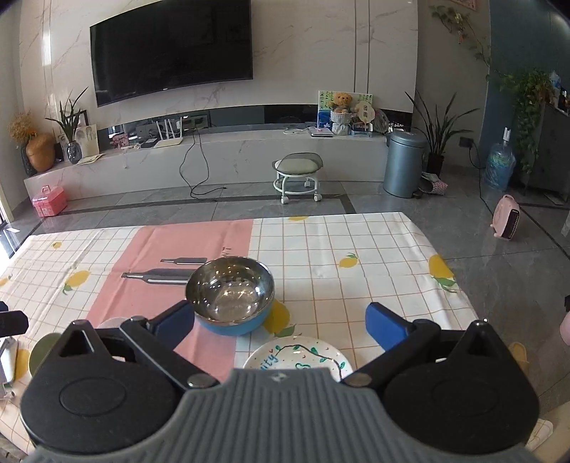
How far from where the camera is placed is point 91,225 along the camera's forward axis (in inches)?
55.84

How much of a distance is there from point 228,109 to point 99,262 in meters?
1.56

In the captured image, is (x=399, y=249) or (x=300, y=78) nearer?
(x=399, y=249)

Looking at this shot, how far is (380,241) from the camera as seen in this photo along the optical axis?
0.55 m

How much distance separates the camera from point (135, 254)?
1.736ft

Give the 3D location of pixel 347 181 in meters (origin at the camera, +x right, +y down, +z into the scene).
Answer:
(0.458, -0.405, 1.764)

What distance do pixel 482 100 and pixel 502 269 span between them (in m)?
1.59

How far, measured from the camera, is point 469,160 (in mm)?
1908

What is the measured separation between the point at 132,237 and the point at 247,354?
1.422 ft

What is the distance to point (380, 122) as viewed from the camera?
5.540ft

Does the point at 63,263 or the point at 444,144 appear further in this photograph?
the point at 444,144

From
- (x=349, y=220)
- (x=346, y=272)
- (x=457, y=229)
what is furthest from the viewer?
(x=457, y=229)

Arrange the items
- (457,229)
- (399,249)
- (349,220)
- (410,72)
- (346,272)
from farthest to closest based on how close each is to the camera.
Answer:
1. (410,72)
2. (457,229)
3. (349,220)
4. (399,249)
5. (346,272)

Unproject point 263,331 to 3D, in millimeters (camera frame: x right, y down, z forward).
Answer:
(-26, 137, 382)

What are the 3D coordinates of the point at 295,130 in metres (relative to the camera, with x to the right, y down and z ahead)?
(0.097, -0.751, 1.731)

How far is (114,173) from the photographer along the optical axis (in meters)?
1.65

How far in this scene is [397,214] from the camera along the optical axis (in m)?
0.64

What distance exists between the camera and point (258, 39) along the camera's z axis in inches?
55.21

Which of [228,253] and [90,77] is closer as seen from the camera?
[228,253]

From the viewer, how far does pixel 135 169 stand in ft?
5.44

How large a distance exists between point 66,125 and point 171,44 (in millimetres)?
1094

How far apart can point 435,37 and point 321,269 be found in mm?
2102

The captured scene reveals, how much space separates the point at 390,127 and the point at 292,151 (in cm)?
75.2
